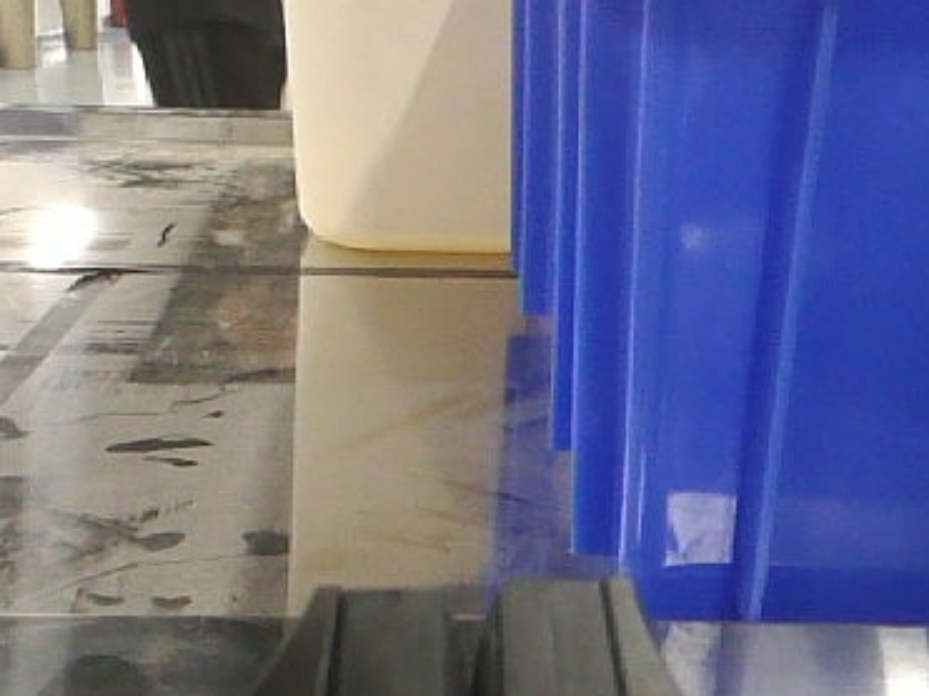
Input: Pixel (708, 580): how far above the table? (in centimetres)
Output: 2.2
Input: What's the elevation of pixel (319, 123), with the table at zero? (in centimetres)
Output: 6.4
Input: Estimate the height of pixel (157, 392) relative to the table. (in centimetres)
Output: 0.0
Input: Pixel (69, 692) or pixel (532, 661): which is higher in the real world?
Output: pixel (532, 661)
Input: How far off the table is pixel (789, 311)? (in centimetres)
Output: 8.8
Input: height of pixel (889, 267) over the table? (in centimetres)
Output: 9.6
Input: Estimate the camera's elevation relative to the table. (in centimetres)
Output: 16.8
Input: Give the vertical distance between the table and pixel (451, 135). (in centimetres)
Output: 6.0
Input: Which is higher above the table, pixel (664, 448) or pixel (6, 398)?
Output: pixel (664, 448)
